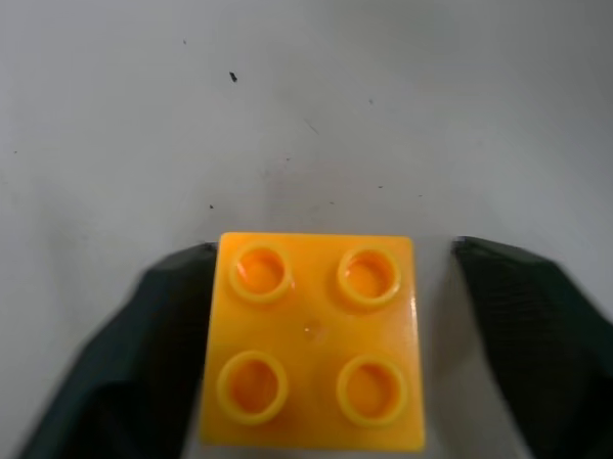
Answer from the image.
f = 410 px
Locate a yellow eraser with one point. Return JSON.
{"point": null}
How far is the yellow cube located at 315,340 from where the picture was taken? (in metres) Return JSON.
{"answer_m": 0.068}
